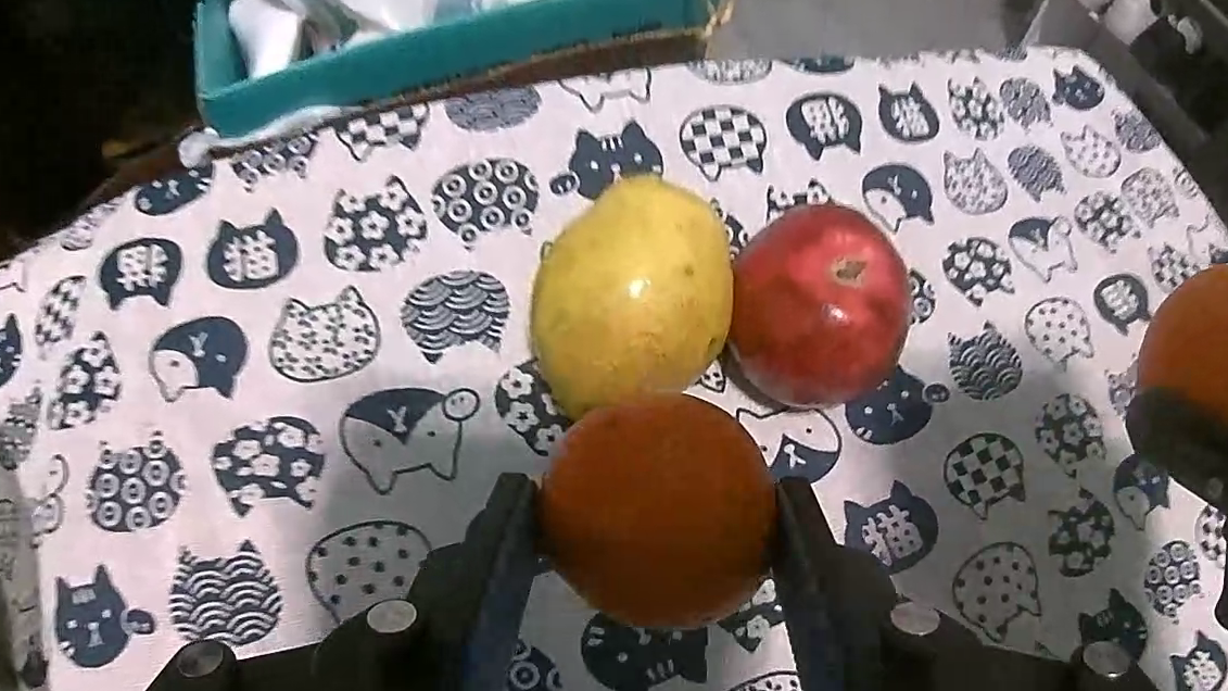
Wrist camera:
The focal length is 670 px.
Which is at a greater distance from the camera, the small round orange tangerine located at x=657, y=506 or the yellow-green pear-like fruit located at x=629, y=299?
the yellow-green pear-like fruit

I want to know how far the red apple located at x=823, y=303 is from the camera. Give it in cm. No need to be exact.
about 21cm

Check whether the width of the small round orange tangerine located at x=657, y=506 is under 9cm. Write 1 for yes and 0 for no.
1

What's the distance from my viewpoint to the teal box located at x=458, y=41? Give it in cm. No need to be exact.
about 36cm

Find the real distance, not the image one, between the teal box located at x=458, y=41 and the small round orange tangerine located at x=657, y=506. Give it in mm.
about 339mm

